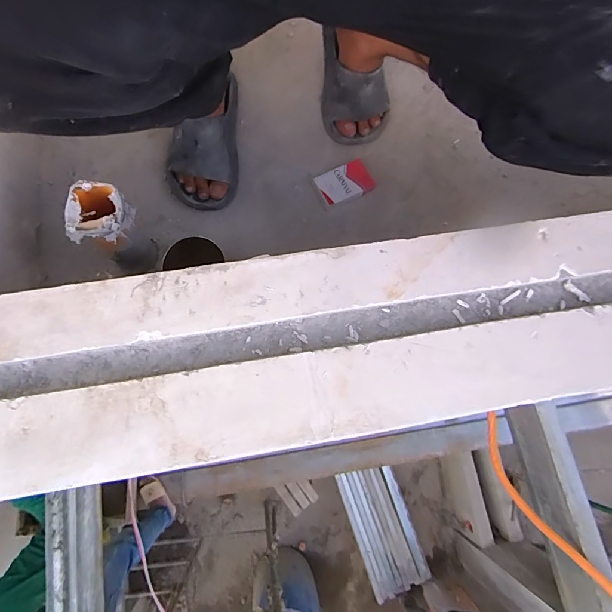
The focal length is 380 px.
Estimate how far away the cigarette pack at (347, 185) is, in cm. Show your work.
Edges: (319, 194), (369, 173)
Real span ≈ 9.0 cm
Span in pixels = √((369 - 319)² + (194 - 173)²) = 54 px
Depth = focal length · real span / span in pixels = 380 · 9.0 / 54 = 63.3 cm
